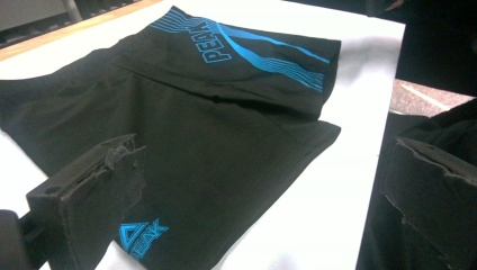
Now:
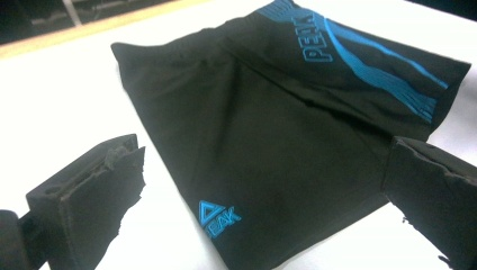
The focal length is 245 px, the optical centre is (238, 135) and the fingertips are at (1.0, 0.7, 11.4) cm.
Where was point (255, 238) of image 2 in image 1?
[186, 242]
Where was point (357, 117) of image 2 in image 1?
[262, 101]
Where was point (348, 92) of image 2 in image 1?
[249, 82]
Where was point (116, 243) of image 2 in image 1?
out of view
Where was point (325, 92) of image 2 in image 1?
[229, 87]
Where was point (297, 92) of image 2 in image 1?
[203, 92]
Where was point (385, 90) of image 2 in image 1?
[281, 73]
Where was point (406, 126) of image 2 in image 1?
[305, 99]
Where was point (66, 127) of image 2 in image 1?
out of view
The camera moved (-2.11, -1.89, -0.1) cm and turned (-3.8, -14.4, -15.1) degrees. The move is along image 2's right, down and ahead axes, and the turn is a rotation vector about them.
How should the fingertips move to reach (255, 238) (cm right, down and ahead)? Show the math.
Match in image 1: (186, 242)
Lens distortion: small
With the camera's turn undone = (186, 242) rotated by (3.8, 14.4, 15.1) degrees = (226, 212)
Parallax in x = 226 - 255 = -29 px
Pixels from centre = 226 - 238 = -12 px
Depth = (focal length * move right - pixels from centre * move ahead) / parallax = (245 * (-2.11) - (-12) * (-0.1)) / (-29) = (-516.95 - 1.2) / (-29) = -518.15 / (-29) = 17.9 cm
Right of the camera = (x - centre x) * depth / focal length = (255 - 238) * 17.9 / 245 = 1.2 cm
Down from the camera = (y - centre y) * depth / focal length = (238 - 135) * 17.9 / 245 = 7.5 cm
From the fingertips = (right, down, depth) - fingertips = (1.2, 7.5, 17.9) - (1.0, 0.7, 11.4) = (0.2, 6.8, 6.5) cm
If I closed now, would that point be between the fingertips? no
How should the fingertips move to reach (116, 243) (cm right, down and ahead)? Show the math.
Match in image 1: out of view, so can't triangulate
Depth by eye ~ 18.1 cm
Right of the camera = (x - centre x) * depth / focal length = (116 - 238) * 18.1 / 245 = -9.0 cm
Down from the camera = (y - centre y) * depth / focal length = (243 - 135) * 18.1 / 245 = 8.0 cm
From the fingertips = (right, down, depth) - fingertips = (-9.0, 8.0, 18.1) - (1.0, 0.7, 11.4) = (-10.0, 7.3, 6.7) cm
If I closed now, would that point be between the fingertips? no
